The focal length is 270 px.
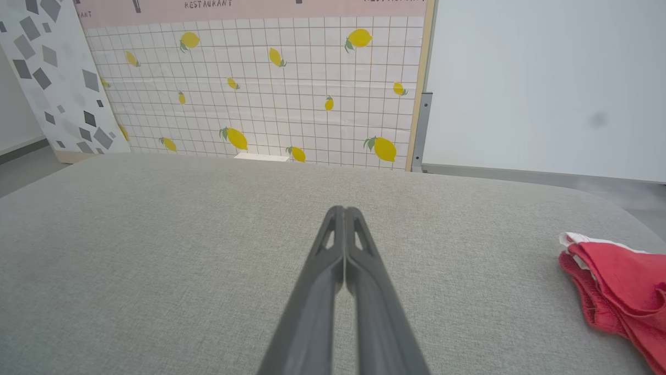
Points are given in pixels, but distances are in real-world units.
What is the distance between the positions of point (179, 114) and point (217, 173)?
786 mm

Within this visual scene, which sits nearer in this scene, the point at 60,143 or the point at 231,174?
the point at 231,174

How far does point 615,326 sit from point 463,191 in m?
0.240

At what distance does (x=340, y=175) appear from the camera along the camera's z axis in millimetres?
472

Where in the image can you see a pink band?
(290,5)

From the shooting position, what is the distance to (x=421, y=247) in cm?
31.1

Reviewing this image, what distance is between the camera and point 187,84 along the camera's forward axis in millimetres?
1016

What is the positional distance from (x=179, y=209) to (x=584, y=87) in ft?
4.060

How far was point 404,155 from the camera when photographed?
97.8 centimetres

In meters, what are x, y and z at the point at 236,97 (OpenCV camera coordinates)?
(-0.355, -0.330, 1.005)

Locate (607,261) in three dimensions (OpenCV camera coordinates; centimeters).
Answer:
(25.1, 6.7, 23.9)

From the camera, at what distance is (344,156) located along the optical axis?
103.2cm

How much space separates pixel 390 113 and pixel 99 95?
1201mm

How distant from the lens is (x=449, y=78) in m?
0.969

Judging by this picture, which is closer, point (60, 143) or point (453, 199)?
point (453, 199)

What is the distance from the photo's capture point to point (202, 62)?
3.157 feet

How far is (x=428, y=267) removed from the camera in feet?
0.940

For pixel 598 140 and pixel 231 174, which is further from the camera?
pixel 598 140
